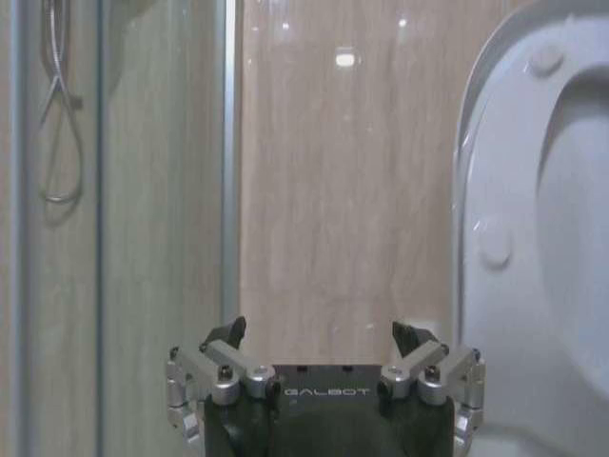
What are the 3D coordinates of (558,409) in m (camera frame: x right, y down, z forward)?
(0.236, 0.123, 0.286)

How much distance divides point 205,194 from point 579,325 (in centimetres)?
61.7

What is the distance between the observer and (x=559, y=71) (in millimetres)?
381

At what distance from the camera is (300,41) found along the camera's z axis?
653 millimetres

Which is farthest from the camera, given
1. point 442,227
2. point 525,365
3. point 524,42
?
point 442,227

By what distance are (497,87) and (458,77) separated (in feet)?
0.764

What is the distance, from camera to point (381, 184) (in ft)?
2.017

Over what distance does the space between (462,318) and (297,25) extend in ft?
1.818

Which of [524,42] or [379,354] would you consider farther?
[379,354]

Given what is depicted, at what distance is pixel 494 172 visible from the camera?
359mm

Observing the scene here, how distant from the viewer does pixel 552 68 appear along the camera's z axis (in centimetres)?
37.9

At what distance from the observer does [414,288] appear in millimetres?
595

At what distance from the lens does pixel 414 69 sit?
0.617m

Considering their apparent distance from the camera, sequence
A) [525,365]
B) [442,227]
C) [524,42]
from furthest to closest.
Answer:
[442,227] → [524,42] → [525,365]

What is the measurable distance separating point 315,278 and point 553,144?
1.343ft

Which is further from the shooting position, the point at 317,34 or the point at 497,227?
the point at 317,34

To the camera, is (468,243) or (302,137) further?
(302,137)

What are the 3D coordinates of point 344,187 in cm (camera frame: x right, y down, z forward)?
(7.9, -7.0, 62.5)

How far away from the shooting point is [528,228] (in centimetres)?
32.8

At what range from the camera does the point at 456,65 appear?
1.990 ft

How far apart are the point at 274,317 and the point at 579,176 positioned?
515 mm

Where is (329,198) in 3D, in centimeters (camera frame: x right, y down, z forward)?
(4.8, -5.3, 62.8)

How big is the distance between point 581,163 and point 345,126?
1.229 ft
